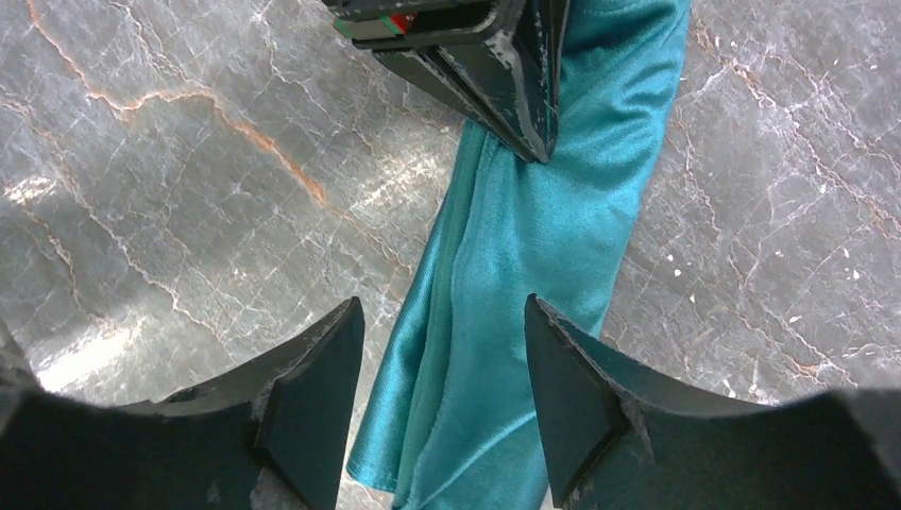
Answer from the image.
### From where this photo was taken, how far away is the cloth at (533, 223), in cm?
19.6 cm

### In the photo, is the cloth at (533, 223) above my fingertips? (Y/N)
Y

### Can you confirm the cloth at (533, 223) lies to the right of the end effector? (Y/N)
Y

